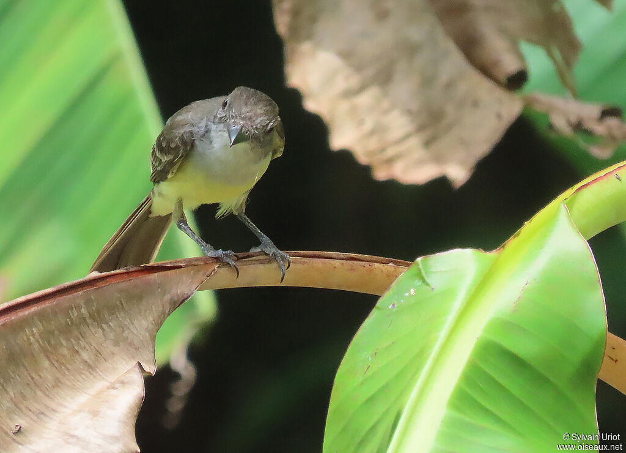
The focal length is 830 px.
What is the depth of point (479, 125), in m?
0.451
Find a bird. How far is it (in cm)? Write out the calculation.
Position in the image: (203, 177)
Edge pixels: (107, 270), (270, 98)
Span in the image = √((270 - 107)² + (270 - 98)²) = 237 px
Actual span ≈ 11.0 cm
Distance from the camera = focal length · actual span / span in the image = 830 · 11.0 / 237 = 38.5 cm
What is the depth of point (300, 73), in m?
0.444
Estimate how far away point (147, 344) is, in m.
0.271
